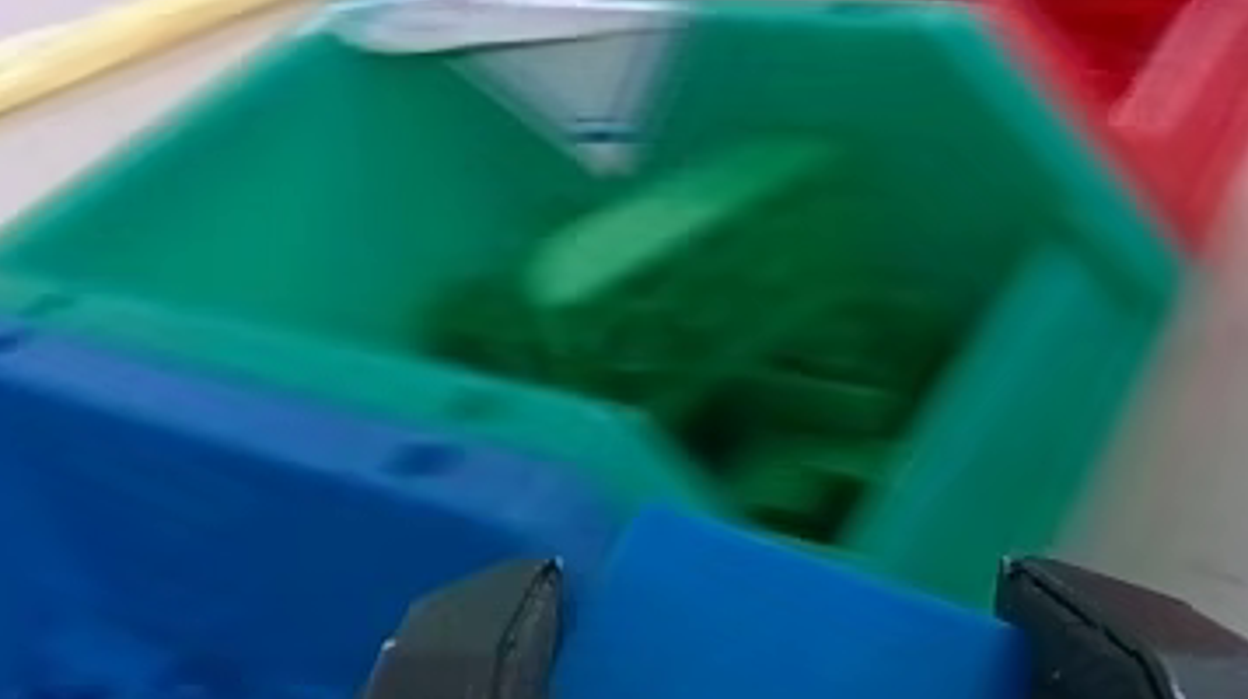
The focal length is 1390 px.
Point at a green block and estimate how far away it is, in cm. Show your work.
Position in the image: (784, 288)
Opposite edges: (214, 86), (1145, 356)
Span in the image = √((1145 − 214)² + (356 − 86)²) = 969 px
Actual span ≈ 17.8 cm
Distance = focal length × actual span / span in the image = 1390 × 17.8 / 969 = 25.5 cm
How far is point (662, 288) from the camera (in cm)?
24.4
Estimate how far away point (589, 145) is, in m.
0.278
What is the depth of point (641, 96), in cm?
26.6
